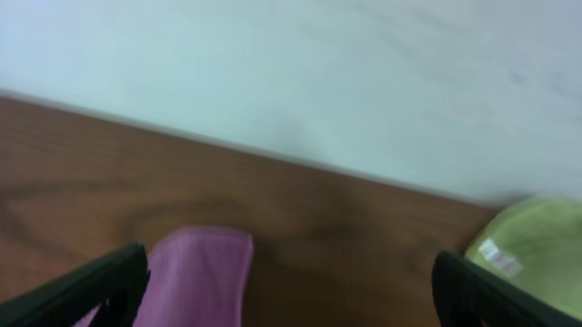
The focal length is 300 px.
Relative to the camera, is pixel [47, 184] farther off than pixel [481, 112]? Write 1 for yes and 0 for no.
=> 0
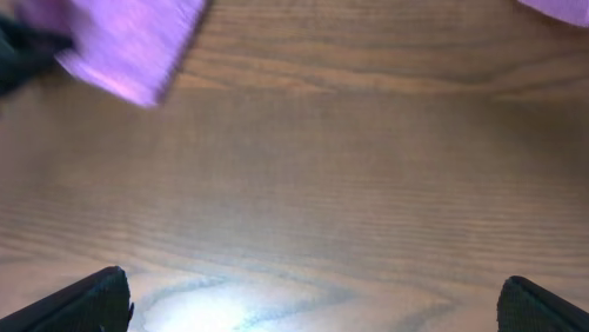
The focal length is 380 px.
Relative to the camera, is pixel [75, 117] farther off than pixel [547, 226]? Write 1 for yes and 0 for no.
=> 1
